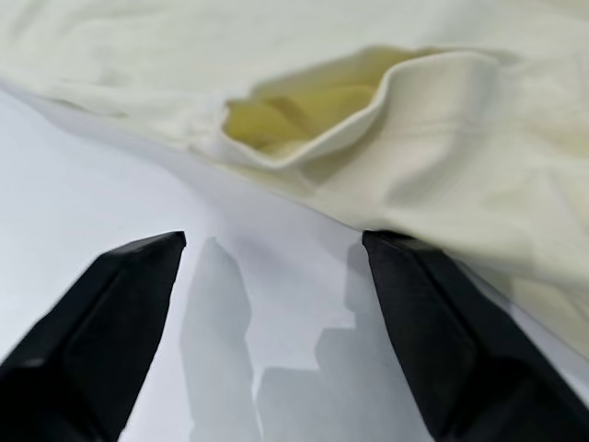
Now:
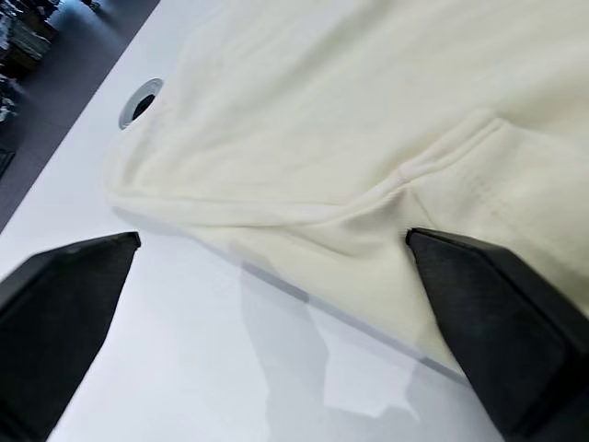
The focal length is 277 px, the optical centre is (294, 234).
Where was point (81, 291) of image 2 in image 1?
on the gripper
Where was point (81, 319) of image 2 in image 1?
on the gripper
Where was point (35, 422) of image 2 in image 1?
on the gripper
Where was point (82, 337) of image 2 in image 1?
on the gripper
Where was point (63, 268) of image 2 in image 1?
on the gripper
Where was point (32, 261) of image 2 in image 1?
on the gripper
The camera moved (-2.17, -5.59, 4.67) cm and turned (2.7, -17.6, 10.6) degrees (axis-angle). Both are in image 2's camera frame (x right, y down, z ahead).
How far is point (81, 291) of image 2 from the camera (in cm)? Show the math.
In image 1: it moves with the camera, so can't triangulate
Depth by eye ≈ 7.2 cm
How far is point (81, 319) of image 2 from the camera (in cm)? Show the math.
In image 1: it moves with the camera, so can't triangulate
Depth by eye ≈ 7.2 cm
